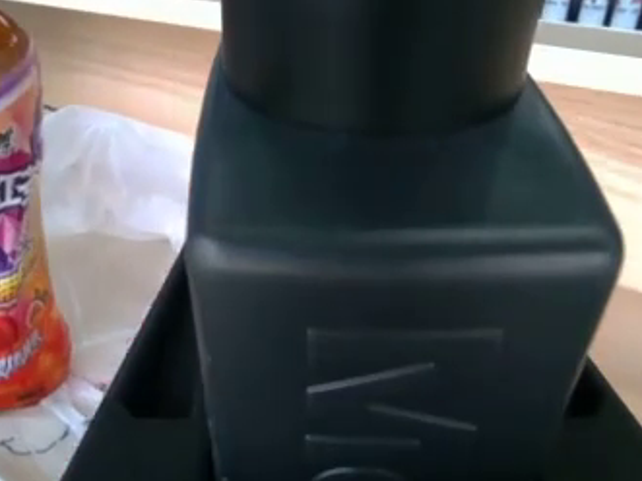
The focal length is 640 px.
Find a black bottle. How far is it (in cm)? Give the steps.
Pixel: (402, 251)
Opposite edges: (191, 217), (611, 217)
Span in the image = 611 - 191 = 420 px
Real span ≈ 3.6 cm
Depth = focal length · real span / span in the image = 640 · 3.6 / 420 = 5.5 cm
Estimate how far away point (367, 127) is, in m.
0.061
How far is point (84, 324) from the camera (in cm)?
40.2
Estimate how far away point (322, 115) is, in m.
0.061
